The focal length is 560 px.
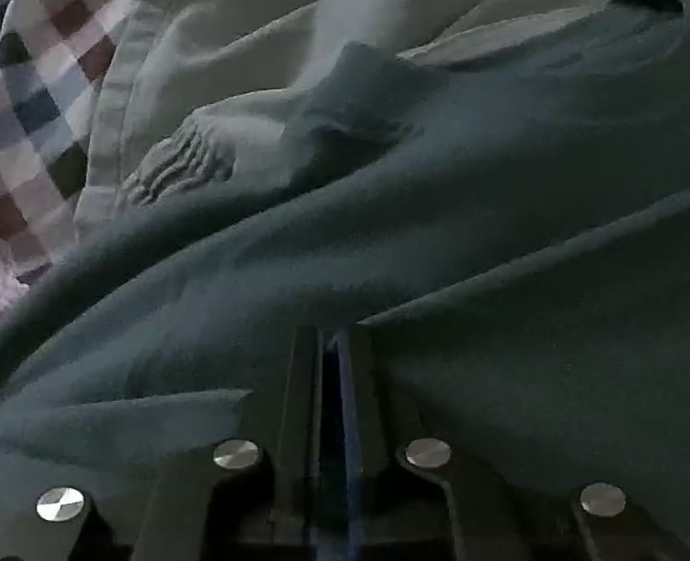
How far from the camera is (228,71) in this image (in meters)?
0.262

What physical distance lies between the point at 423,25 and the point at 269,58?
0.083 m

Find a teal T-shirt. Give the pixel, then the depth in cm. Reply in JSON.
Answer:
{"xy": [650, 205], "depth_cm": 13.8}

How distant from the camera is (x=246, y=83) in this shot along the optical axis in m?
0.262

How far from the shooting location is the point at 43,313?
0.515ft

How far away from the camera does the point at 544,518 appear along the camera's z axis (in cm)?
7.1

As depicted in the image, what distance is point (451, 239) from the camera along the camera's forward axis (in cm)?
14.0

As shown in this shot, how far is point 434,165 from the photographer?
0.146 m

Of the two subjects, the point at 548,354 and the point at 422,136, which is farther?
the point at 422,136

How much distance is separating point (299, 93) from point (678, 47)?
0.504 ft

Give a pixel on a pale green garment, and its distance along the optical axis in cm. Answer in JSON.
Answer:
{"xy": [231, 41], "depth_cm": 27.6}

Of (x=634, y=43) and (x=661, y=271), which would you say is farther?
(x=634, y=43)

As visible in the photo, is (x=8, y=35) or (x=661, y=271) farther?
(x=8, y=35)

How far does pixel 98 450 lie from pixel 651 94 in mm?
190

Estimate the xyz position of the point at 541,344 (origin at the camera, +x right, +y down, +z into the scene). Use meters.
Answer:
(0.046, 0.016, 0.127)

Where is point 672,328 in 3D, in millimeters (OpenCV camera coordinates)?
(83, 15, 125)

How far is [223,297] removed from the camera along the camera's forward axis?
5.49 inches

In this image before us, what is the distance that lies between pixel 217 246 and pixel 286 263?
22mm

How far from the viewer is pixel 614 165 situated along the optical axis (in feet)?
0.473
